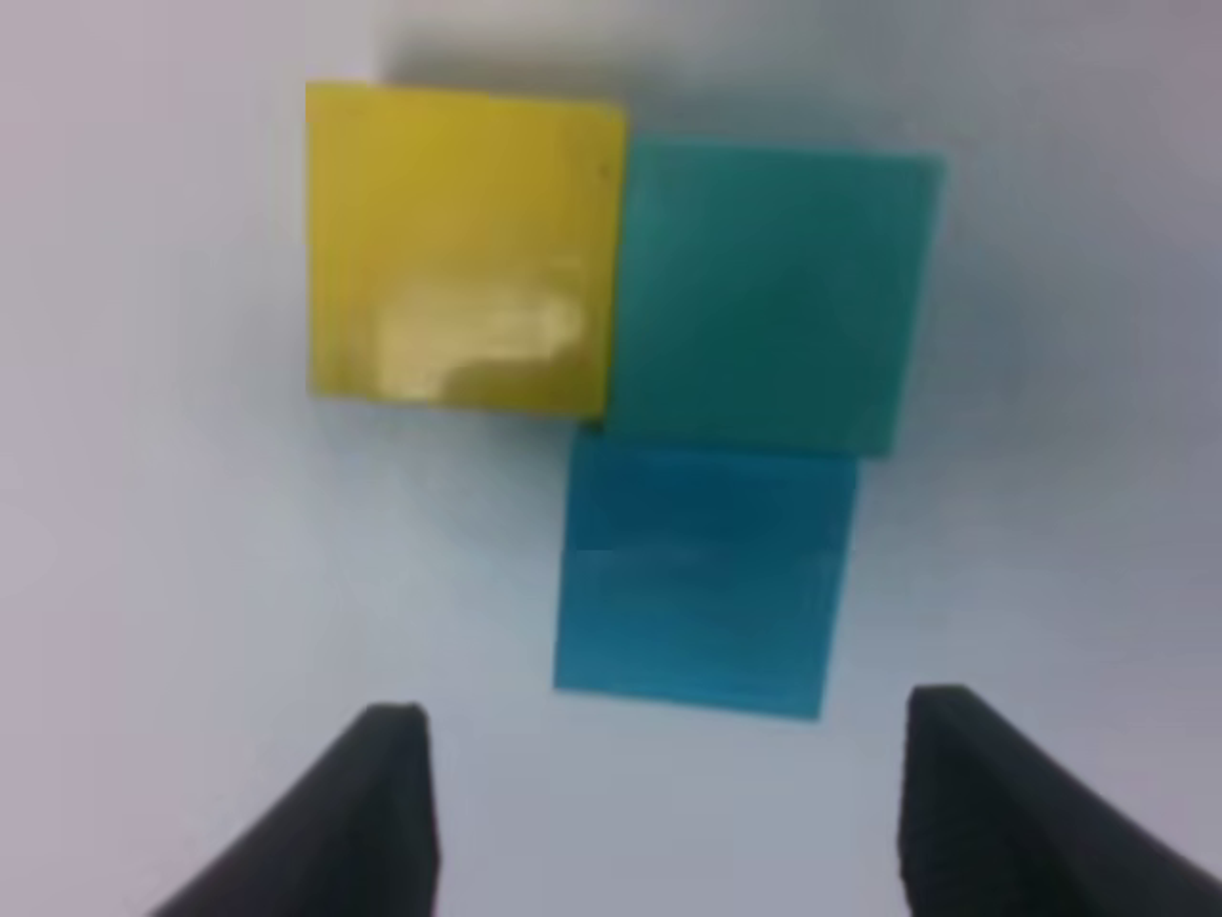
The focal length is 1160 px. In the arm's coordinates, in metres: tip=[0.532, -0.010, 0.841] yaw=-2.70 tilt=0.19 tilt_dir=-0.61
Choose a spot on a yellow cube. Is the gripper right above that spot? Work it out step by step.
Yellow cube: at (464, 249)
Going straight down, the gripper lands at: (652, 607)
Error right in the picture ≈ -0.025 m
Error up in the picture ≈ 0.048 m
Picture right, in the arm's axes = (cos(yaw), sin(yaw)) = (cos(-2.70), sin(-2.70)) = (-0.904, -0.427)
Picture up, in the arm's axes = (-sin(yaw), cos(yaw)) = (0.427, -0.904)
Move = error right × picture right + error up × picture up = -0.025 × (-0.904, -0.427) + 0.048 × (0.427, -0.904) = (0.043, -0.033) m
Goal = tip + move = (0.532, -0.010) + (0.043, -0.033) = (0.575, -0.043) m
Length of the move = √(0.043² + (-0.033)²) = 0.054 m
Lined up (within 0.02 m)? 0.054 ≥ 0.02, so no
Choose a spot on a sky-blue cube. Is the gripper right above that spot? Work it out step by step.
Sky-blue cube: at (703, 575)
Going straight down, the gripper lands at: (652, 607)
Error right in the picture ≈ 0.008 m
Error up in the picture ≈ 0.004 m
Picture right, in the arm's axes = (cos(yaw), sin(yaw)) = (cos(-2.70), sin(-2.70)) = (-0.904, -0.427)
Picture up, in the arm's axes = (-sin(yaw), cos(yaw)) = (0.427, -0.904)
Move = error right × picture right + error up × picture up = 0.008 × (-0.904, -0.427) + 0.004 × (0.427, -0.904) = (-0.006, -0.007) m
Goal = tip + move = (0.532, -0.010) + (-0.006, -0.007) = (0.526, -0.017) m
Length of the move = √((-0.006)² + (-0.007)²) = 0.009 m
Lined up (within 0.02 m)? 0.009 < 0.02, so yes
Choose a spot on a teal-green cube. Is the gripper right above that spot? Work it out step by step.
Teal-green cube: at (770, 297)
Going straight down, the gripper lands at: (652, 607)
Error right in the picture ≈ 0.015 m
Error up in the picture ≈ 0.043 m
Picture right, in the arm's axes = (cos(yaw), sin(yaw)) = (cos(-2.70), sin(-2.70)) = (-0.904, -0.427)
Picture up, in the arm's axes = (-sin(yaw), cos(yaw)) = (0.427, -0.904)
Move = error right × picture right + error up × picture up = 0.015 × (-0.904, -0.427) + 0.043 × (0.427, -0.904) = (0.005, -0.045) m
Goal = tip + move = (0.532, -0.010) + (0.005, -0.045) = (0.537, -0.055) m
Length of the move = √(0.005² + (-0.045)²) = 0.045 m
Lined up (within 0.02 m)? 0.045 ≥ 0.02, so no
